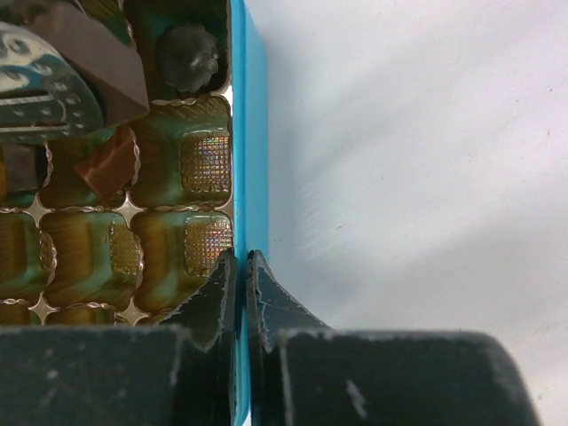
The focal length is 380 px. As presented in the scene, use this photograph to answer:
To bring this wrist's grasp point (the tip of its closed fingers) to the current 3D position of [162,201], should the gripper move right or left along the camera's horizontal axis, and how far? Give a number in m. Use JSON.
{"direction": "left", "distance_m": 0.042}

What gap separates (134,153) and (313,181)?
0.087 metres

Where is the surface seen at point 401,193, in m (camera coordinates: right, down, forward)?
(0.054, -0.009, 0.185)

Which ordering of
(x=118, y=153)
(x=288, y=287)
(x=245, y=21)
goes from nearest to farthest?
(x=245, y=21) → (x=118, y=153) → (x=288, y=287)

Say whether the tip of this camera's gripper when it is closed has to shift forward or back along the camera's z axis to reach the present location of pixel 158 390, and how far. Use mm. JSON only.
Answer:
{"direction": "back", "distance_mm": 117}

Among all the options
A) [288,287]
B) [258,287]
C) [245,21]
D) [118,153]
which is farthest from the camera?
[288,287]

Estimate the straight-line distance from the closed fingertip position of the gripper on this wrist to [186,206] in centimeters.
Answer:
4.8

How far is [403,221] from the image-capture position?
0.610ft

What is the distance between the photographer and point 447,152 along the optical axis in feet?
0.597

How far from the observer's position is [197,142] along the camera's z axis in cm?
17.8

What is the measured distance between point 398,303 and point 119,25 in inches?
7.01

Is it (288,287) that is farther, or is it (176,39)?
(288,287)

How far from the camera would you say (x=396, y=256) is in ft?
0.614

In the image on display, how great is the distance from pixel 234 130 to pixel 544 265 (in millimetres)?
149

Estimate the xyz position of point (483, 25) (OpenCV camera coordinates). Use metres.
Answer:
(0.087, -0.083, 0.177)

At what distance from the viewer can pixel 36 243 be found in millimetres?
183

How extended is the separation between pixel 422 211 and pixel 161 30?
0.143 m

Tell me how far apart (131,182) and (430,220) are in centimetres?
14.2

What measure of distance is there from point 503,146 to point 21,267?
0.238 meters

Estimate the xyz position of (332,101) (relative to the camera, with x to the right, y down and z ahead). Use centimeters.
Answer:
(2.2, -5.3, 18.5)

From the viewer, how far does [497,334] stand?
18.5 centimetres

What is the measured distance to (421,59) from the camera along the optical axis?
0.592 feet

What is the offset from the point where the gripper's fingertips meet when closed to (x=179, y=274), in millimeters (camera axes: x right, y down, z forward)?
(-35, 13, 37)

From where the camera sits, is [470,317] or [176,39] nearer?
[176,39]

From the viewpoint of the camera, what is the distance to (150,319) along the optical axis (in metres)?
0.182

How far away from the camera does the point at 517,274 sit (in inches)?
7.18
